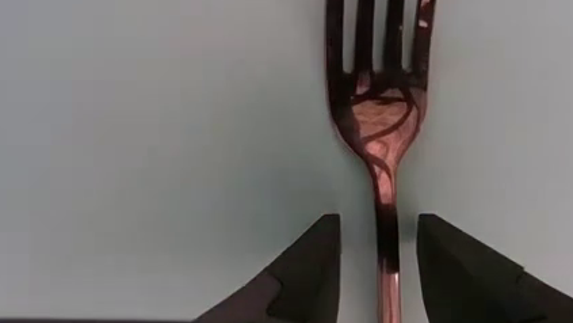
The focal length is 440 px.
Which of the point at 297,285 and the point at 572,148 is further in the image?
the point at 572,148

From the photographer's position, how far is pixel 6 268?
4.30 inches

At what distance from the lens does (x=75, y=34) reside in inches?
3.85

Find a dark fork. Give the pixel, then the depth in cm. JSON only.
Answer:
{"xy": [382, 110], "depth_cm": 10.2}

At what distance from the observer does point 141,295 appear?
111 millimetres

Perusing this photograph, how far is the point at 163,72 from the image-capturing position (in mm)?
101

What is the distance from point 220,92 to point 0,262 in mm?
64

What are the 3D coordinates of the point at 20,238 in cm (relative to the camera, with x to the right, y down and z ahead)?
(-6.1, 1.8, 10.8)

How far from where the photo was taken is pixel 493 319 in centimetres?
6.2

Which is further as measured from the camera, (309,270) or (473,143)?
(473,143)

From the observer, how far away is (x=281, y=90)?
103 millimetres

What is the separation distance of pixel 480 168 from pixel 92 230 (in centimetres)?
9.4

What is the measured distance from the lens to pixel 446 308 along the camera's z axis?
8.2 cm

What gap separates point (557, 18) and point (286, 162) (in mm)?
73

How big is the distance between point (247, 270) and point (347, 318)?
0.029 m

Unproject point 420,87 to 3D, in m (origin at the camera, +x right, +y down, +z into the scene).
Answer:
(0.032, -0.017, 0.101)

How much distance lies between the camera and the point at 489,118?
0.101m
